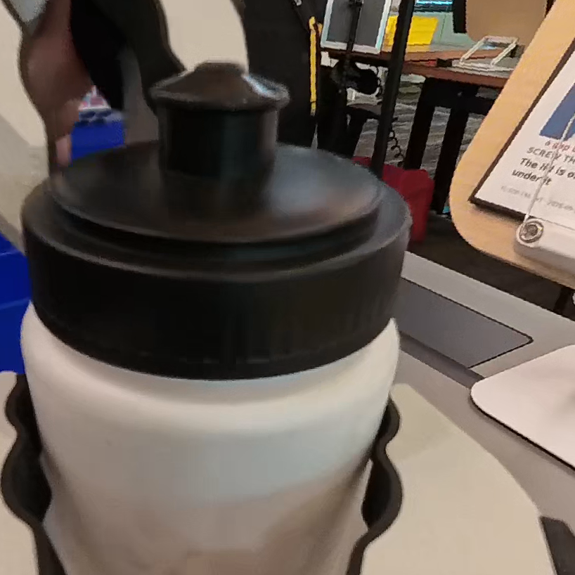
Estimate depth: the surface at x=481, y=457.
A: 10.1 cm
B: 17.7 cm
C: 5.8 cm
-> A
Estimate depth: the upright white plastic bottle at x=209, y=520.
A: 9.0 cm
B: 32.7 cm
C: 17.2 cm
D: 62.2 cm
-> A
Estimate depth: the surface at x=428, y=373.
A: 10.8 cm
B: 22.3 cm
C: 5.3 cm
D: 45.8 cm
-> D
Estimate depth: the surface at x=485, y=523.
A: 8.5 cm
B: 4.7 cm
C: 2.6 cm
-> A
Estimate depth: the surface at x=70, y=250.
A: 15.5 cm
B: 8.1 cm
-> B
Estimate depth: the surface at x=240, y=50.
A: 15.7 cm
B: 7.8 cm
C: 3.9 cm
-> A
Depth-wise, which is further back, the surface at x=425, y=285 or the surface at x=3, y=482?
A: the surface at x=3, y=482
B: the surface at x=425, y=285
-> B
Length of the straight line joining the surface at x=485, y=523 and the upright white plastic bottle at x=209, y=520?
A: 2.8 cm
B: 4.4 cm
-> B
